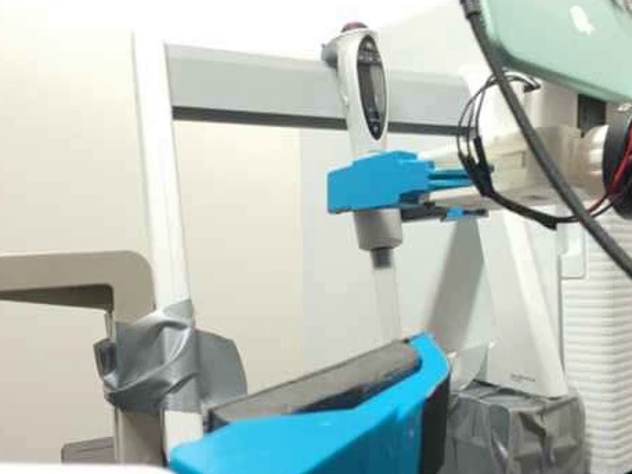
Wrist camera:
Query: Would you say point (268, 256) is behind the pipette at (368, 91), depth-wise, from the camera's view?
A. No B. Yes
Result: B
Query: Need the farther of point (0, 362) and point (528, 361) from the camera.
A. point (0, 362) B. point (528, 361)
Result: A
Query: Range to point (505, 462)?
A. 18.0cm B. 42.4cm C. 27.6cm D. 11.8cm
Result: B
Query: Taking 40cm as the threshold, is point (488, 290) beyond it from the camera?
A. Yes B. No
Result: A
